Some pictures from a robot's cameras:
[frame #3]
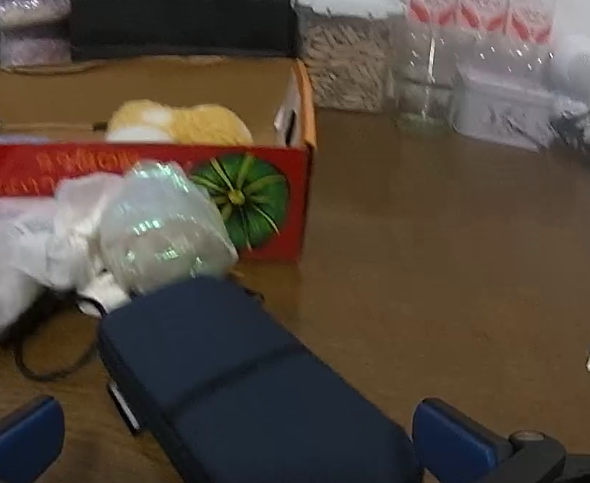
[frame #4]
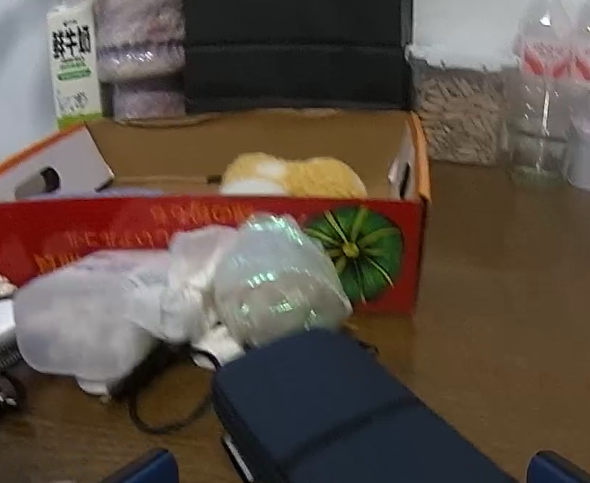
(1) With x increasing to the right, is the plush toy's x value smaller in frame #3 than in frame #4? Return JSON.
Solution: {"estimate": "yes"}
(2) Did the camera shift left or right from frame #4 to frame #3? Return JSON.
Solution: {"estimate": "right"}
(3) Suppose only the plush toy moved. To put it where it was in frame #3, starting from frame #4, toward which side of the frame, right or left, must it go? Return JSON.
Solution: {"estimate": "left"}
